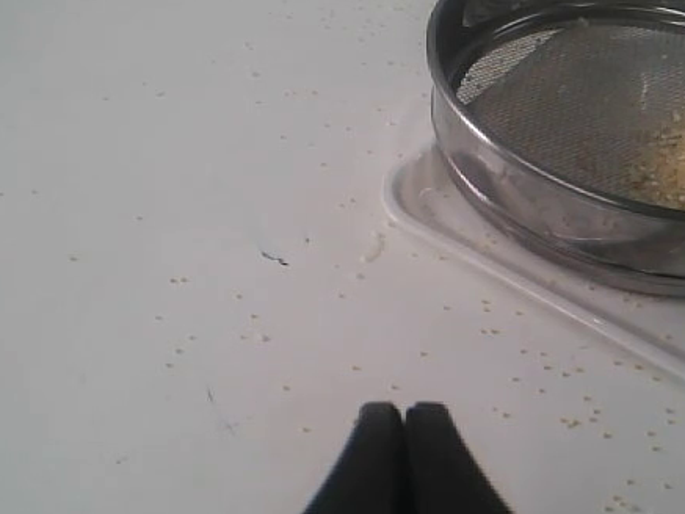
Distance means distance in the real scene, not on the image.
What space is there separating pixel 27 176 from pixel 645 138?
0.29 meters

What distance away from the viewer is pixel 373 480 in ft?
0.30

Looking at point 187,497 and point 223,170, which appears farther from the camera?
point 223,170

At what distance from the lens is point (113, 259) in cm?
32.8

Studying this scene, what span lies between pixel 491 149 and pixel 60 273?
181 mm

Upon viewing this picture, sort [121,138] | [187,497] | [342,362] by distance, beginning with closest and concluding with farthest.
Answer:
[187,497] < [342,362] < [121,138]

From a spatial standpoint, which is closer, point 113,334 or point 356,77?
point 113,334

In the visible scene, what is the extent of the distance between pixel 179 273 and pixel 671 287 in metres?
0.19

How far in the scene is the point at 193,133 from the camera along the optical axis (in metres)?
0.39

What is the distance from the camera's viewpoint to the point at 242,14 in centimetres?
47.0

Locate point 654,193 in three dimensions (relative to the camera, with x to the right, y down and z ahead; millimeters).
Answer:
(132, -27, 321)

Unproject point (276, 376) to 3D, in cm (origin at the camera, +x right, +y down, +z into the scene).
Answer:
(-2.3, 4.3, 27.9)

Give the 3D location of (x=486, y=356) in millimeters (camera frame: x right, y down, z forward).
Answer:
(53, 36, 280)

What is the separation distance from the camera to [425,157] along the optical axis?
361 mm

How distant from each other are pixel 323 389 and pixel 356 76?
0.20 m

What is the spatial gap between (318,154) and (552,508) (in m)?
0.20

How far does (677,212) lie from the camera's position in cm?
25.2

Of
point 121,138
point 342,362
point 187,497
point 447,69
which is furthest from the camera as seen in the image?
point 121,138

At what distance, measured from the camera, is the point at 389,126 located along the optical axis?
0.38m

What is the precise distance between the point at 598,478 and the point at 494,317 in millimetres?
73

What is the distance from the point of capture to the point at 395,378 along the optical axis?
0.28 m

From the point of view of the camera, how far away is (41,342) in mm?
298

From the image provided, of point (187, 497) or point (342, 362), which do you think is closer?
point (187, 497)
